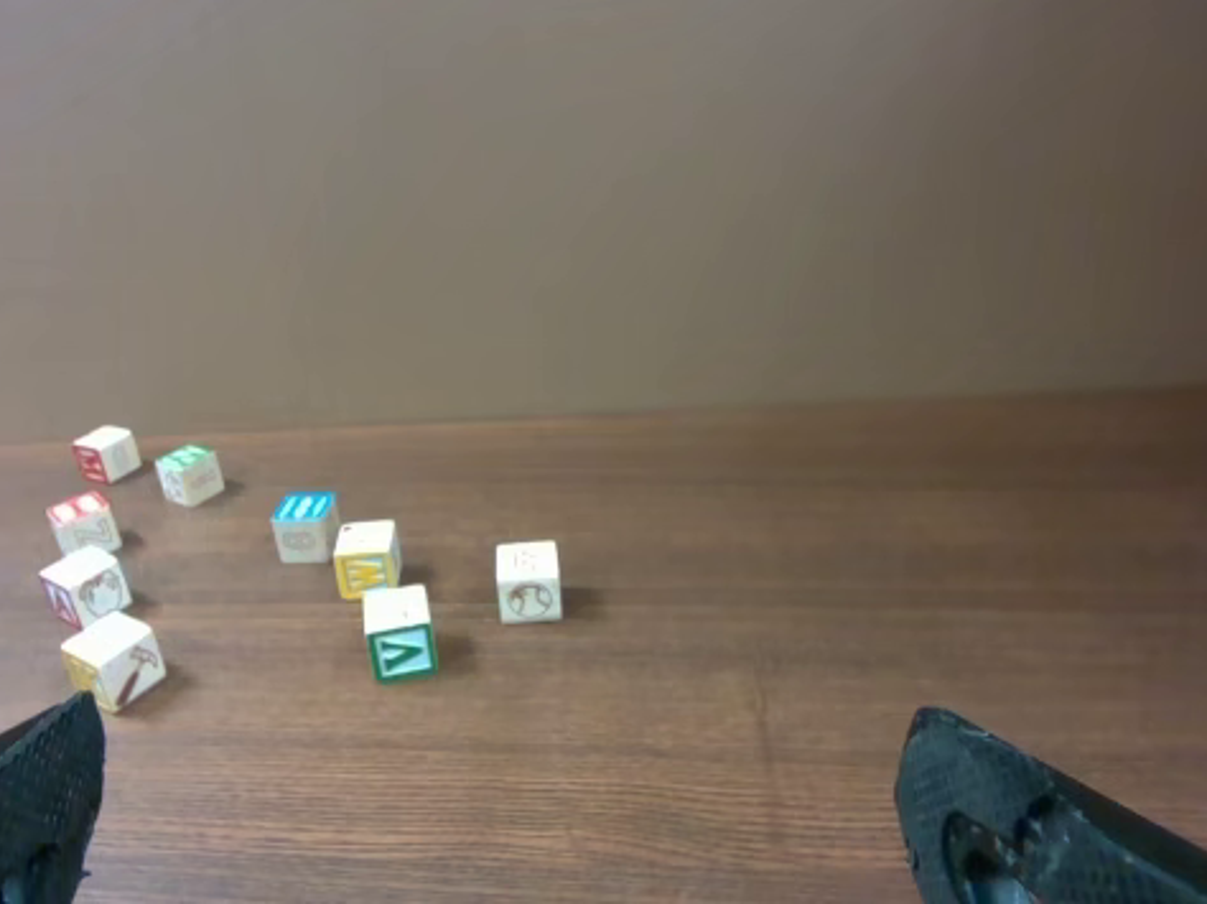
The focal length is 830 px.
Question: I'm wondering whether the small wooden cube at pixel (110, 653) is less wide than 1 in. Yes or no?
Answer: No.

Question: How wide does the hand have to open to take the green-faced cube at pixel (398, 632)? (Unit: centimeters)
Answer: 2.8 cm.

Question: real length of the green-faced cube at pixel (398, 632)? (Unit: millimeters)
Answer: 40 mm.

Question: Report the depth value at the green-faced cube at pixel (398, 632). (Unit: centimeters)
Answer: 36.9 cm.

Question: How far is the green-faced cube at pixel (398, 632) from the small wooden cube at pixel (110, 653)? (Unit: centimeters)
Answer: 12.9 cm.

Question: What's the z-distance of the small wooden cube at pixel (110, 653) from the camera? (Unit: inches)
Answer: 14.5 in.

